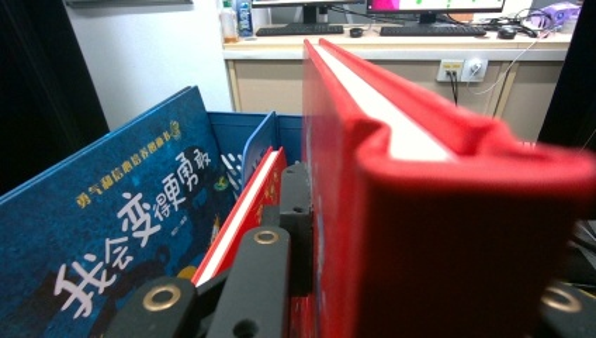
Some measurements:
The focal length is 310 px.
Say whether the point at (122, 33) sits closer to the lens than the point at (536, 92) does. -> No
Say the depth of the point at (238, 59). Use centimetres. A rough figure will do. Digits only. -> 141
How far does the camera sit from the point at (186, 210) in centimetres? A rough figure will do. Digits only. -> 26
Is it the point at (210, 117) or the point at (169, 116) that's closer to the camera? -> point at (169, 116)
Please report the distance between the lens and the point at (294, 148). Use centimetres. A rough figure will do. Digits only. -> 30
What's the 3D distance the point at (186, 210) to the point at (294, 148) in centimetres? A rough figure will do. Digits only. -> 11
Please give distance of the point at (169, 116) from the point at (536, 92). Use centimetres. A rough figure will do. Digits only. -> 148
